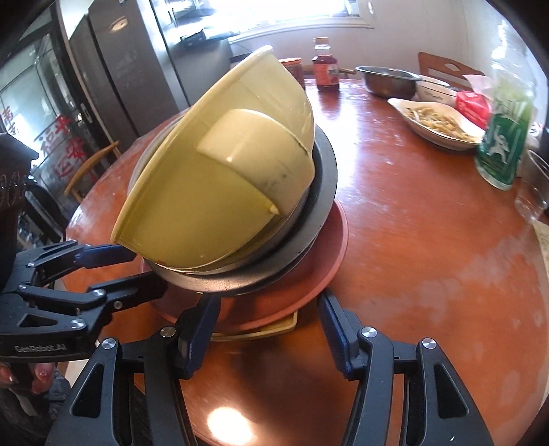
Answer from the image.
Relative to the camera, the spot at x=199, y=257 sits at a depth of 0.071 metres.
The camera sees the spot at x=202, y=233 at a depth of 0.065 metres.
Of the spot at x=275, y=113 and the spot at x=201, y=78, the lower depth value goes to the spot at x=275, y=113.
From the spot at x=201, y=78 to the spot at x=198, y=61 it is 0.110 metres.
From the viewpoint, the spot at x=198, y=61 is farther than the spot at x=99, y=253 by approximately 0.733 metres.
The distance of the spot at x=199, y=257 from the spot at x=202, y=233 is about 0.012 metres.
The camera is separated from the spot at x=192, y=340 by 0.067 metres.
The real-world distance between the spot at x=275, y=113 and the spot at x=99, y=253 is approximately 0.171 metres.
